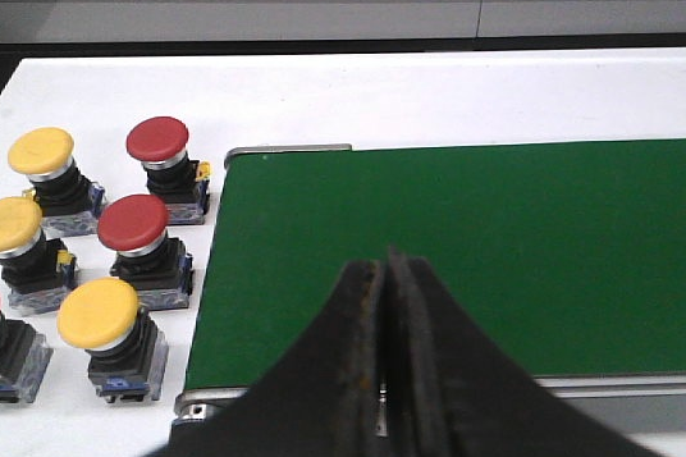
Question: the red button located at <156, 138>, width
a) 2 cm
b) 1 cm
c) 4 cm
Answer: c

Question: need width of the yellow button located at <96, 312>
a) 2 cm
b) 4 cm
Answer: b

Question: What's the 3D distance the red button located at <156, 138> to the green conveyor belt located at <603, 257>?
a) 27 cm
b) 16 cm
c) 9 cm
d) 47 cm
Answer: a

